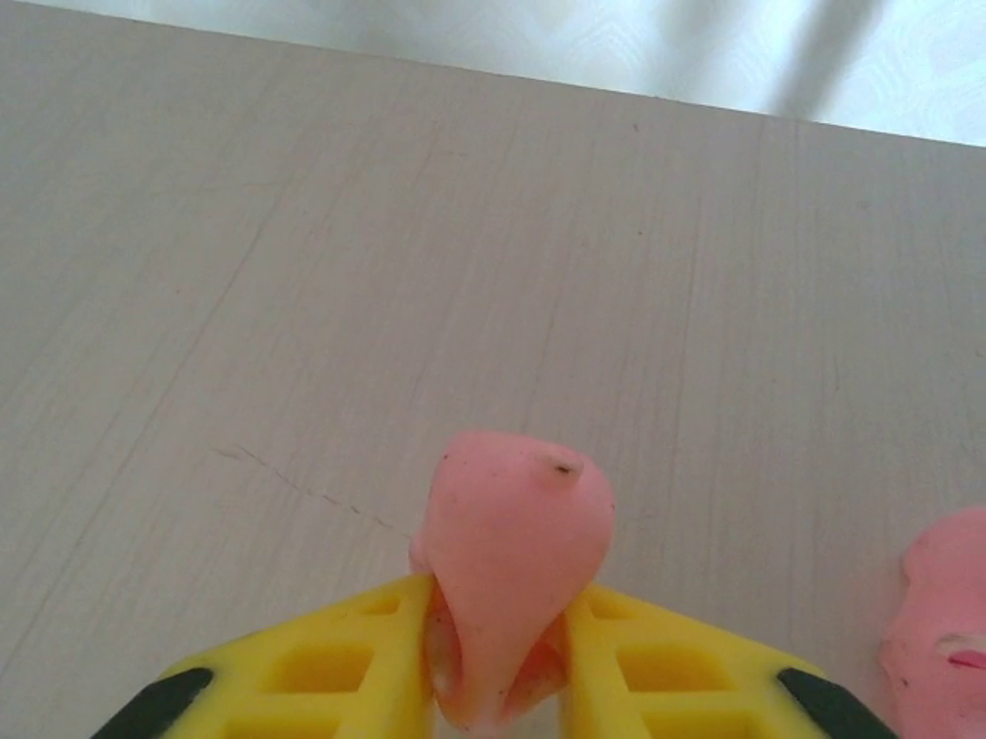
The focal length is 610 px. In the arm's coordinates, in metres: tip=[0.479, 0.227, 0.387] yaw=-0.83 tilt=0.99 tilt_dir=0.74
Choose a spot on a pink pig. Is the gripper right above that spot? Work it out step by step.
Pink pig: at (515, 535)
Where the gripper would land: (496, 608)
Offset right in the picture ≈ 0.003 m
Offset up in the picture ≈ 0.006 m
Picture right, in the arm's axes = (cos(yaw), sin(yaw)) = (cos(-0.83), sin(-0.83)) = (0.675, -0.738)
Picture up, in the arm's axes = (-sin(yaw), cos(yaw)) = (0.738, 0.675)
Move = offset right * picture right + offset up * picture up = 0.003 * (0.675, -0.738) + 0.006 * (0.738, 0.675) = (0.006, 0.002) m
Goal = tip + move = (0.479, 0.227) + (0.006, 0.002) = (0.485, 0.229) m
Distance to move = sqrt(0.006^2 + 0.002^2) = 0.006 m
Lined up (within 0.02 m)? 0.006 < 0.02, so yes
